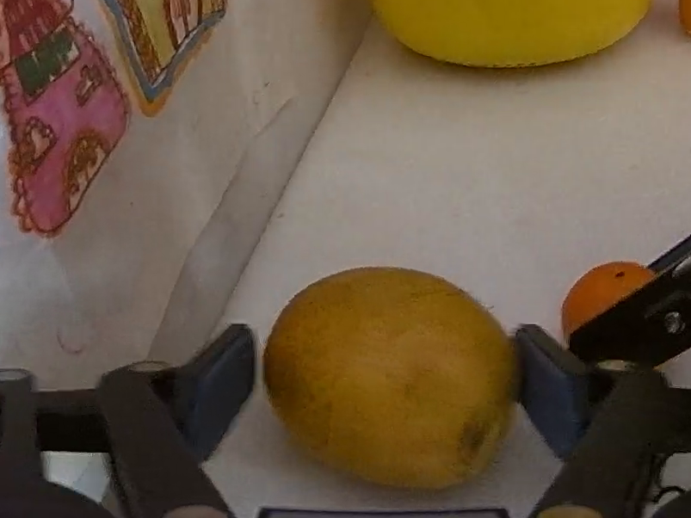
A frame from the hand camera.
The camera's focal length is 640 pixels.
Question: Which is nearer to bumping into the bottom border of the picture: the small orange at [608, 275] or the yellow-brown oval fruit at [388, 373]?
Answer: The yellow-brown oval fruit.

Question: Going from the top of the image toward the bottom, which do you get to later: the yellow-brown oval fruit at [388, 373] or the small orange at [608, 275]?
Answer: The yellow-brown oval fruit.

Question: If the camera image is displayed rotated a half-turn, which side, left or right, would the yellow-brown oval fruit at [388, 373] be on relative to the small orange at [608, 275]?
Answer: Right.

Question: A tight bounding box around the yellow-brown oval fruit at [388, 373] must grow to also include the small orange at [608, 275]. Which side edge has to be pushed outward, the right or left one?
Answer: Right.

